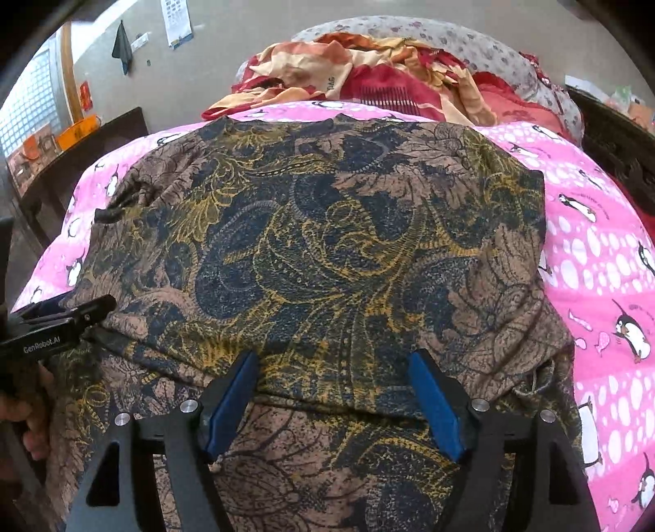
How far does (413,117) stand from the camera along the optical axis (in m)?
0.288

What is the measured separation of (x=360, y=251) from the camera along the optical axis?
0.436ft

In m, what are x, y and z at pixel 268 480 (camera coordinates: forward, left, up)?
(0.079, 0.025, -0.078)

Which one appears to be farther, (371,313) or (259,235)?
(259,235)

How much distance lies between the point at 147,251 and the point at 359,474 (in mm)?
211

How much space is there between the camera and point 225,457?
0.086 metres

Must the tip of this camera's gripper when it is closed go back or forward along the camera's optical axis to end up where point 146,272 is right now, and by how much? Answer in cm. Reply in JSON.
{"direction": "forward", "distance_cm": 2.4}

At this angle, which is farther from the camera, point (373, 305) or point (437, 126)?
point (437, 126)

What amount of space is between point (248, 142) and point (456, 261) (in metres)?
0.202

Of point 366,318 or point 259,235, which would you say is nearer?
point 366,318

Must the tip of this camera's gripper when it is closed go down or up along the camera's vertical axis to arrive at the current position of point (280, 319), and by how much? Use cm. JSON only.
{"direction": "up", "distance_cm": 2.2}

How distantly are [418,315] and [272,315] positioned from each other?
7.0 cm

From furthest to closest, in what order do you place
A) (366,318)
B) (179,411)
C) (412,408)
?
(366,318)
(412,408)
(179,411)

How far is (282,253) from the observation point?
13.8 cm

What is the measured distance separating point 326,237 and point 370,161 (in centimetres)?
8.1

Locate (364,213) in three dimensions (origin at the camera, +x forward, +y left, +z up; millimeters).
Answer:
(145, -20, 45)

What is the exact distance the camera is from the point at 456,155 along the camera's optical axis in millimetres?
164

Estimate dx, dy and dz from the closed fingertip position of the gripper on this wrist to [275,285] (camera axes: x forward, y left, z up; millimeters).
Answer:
(1, 29, 39)

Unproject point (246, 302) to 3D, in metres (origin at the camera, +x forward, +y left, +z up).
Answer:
(0.128, 0.043, -0.007)

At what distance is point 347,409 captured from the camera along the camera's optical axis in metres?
0.098

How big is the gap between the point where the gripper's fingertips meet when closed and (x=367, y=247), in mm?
62

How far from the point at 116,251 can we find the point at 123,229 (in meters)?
0.028

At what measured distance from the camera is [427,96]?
458 millimetres

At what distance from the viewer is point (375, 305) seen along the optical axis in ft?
0.391

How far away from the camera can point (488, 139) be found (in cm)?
15.9

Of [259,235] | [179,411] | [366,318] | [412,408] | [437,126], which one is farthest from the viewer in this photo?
[437,126]

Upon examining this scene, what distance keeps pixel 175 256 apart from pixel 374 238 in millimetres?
137
